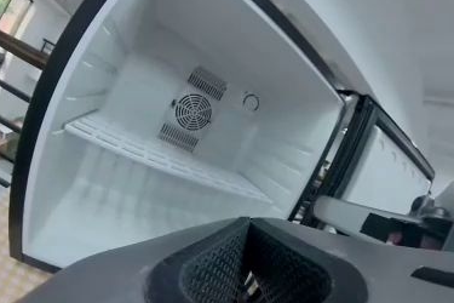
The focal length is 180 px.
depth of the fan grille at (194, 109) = 39.2 cm
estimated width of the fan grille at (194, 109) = 8.0 cm
